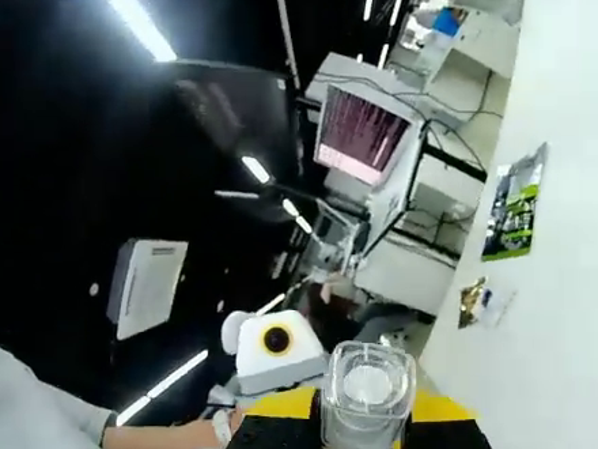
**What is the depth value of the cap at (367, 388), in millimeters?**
Close to 90 mm.

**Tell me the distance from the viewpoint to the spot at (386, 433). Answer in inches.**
I'd estimate 3.1 in.

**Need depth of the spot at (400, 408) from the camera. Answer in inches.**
It's 3.3 in away.

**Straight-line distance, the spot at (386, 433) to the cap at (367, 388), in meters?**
Estimated: 0.019 m.

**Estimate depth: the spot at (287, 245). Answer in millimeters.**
Its depth is about 5440 mm.

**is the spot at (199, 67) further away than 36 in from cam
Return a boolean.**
false

